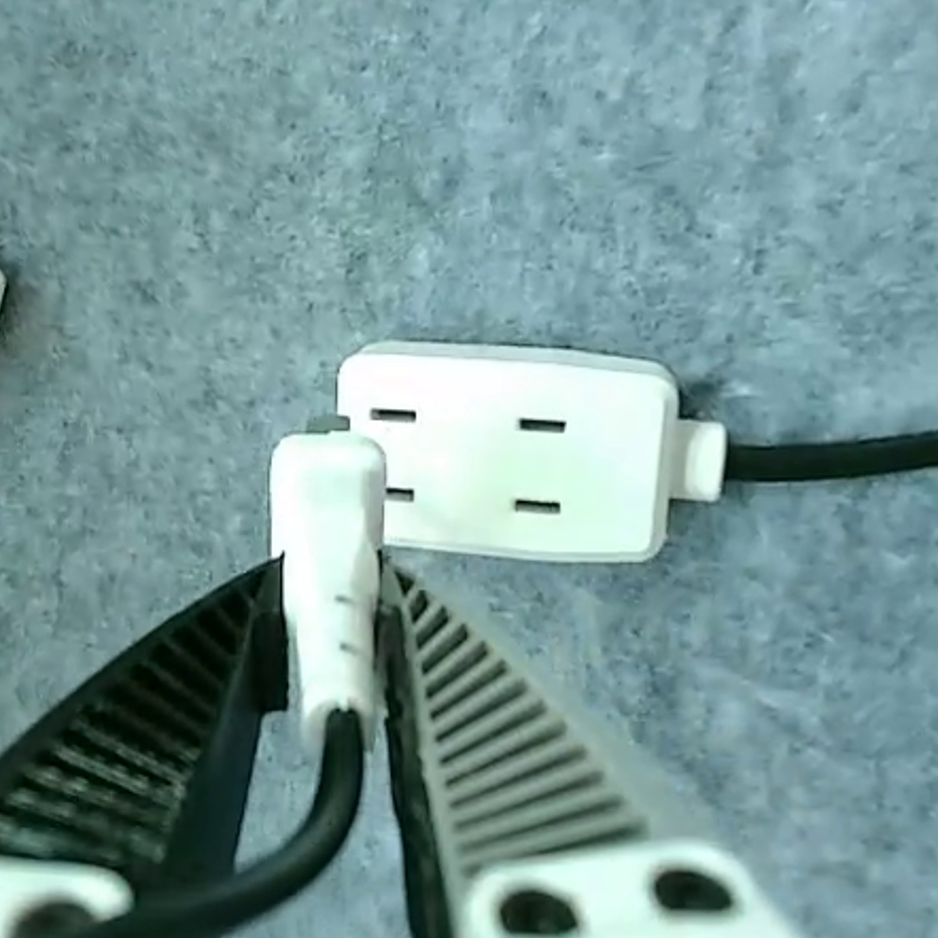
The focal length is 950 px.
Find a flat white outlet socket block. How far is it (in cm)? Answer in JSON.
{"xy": [518, 457], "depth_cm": 13.9}
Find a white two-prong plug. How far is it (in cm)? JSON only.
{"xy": [329, 542], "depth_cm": 12.5}
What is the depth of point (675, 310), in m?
0.146
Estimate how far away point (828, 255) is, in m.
0.137
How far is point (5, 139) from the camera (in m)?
0.178
